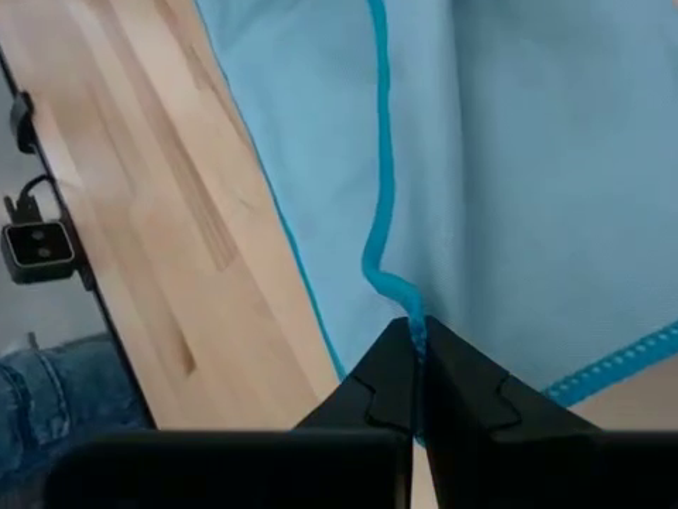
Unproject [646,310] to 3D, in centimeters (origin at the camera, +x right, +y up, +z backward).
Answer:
(9.6, -1.7, -13.5)

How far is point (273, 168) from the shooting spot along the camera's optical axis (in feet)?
0.799

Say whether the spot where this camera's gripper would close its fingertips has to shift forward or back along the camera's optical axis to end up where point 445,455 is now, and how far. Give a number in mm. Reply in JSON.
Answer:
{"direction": "back", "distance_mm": 32}

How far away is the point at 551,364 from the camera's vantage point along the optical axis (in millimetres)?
154

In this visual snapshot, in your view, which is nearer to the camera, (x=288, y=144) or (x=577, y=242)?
(x=577, y=242)

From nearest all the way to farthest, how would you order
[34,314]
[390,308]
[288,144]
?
[390,308], [288,144], [34,314]

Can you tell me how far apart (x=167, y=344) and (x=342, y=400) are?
0.309m

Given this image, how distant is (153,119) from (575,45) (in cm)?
27.2

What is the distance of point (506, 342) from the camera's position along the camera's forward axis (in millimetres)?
162

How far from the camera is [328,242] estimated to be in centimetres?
22.4

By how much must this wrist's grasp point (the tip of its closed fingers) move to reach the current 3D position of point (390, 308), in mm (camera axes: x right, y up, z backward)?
(6, -5, -95)

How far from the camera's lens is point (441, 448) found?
3.07 inches

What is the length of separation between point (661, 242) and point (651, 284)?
0.52 inches

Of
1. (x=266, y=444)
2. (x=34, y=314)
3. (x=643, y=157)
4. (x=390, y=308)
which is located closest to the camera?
(x=266, y=444)

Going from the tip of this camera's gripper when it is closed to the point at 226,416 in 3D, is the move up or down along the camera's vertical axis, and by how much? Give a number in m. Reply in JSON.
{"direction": "down", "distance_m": 0.087}

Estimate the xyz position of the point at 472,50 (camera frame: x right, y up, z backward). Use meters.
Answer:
(0.049, 0.074, -0.163)

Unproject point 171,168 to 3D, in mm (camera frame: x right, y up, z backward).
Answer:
(-112, 57, -312)

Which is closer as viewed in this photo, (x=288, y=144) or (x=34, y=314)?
(x=288, y=144)

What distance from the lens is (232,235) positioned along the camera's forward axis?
0.276m

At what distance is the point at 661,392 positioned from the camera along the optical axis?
13.8 cm

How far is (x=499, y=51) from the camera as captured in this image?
158 mm

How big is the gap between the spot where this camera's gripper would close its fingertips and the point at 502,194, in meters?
0.079

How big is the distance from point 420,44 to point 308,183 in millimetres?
86

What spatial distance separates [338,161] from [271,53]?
7.2 cm

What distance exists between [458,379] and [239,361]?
9.22 inches

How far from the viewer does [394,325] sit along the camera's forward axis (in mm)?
98

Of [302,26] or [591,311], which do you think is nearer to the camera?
[591,311]
